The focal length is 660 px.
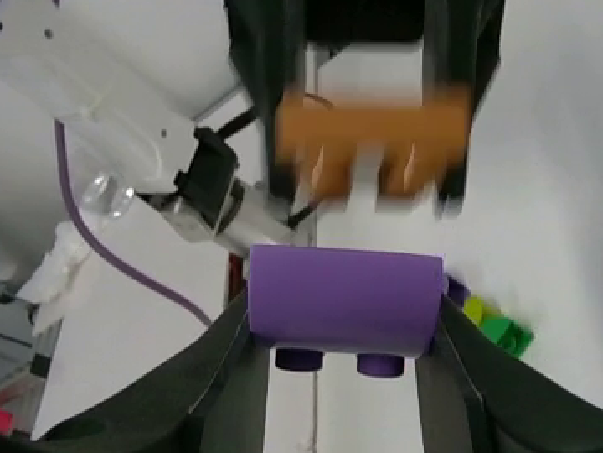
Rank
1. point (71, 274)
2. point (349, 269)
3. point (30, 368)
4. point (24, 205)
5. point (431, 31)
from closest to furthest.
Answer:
point (349, 269) → point (431, 31) → point (30, 368) → point (71, 274) → point (24, 205)

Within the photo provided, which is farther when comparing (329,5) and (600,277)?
(600,277)

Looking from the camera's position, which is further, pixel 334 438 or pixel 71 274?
pixel 71 274

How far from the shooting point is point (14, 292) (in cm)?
143.7

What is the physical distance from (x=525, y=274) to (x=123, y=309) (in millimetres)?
585

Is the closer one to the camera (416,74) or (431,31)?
(431,31)

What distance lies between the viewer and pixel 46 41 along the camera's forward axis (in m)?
0.45

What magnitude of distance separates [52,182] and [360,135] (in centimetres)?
119.8

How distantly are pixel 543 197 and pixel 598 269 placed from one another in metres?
0.08

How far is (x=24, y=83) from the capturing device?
465 millimetres

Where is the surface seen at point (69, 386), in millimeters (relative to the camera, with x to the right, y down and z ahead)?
(-305, 211, 900)

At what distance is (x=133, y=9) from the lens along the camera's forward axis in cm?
88.5

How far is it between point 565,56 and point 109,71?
359mm

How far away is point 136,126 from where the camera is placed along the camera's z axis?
0.52m

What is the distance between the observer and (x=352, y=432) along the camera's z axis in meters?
0.51

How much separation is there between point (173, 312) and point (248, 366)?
69.5 cm

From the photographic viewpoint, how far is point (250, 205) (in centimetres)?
63.3

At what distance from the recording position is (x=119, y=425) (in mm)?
77

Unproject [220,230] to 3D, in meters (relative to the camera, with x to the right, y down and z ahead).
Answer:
(-0.074, 0.004, 0.621)

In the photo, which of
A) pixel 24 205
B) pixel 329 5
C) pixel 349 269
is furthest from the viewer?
pixel 24 205

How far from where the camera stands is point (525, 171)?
499 millimetres

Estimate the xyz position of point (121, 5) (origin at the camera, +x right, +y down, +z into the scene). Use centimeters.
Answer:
(-23.6, -29.1, 88.0)

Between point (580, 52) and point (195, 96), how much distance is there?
631mm
